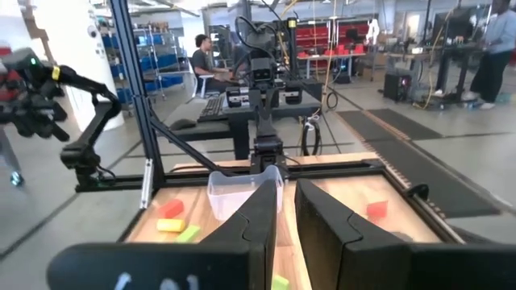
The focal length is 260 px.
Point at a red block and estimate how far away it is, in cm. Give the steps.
Location: (172, 209)
Edges: (161, 216), (182, 202)
Apparent size = sqrt((182 - 161)**2 + (216 - 202)**2) = 25 px
Actual size ~ 6.5 cm
Depth = focal length * actual size / apparent size = 260 * 6.5 / 25 = 67.6 cm
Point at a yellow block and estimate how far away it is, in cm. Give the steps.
Location: (167, 225)
Edges: (156, 225), (185, 225)
Apparent size = 185 - 156 = 29 px
Actual size ~ 7.4 cm
Depth = focal length * actual size / apparent size = 260 * 7.4 / 29 = 66.3 cm
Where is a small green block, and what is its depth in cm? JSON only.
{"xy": [187, 237], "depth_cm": 60.4}
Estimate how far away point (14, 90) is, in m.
0.680
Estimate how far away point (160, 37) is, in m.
4.798
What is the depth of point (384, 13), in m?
4.499
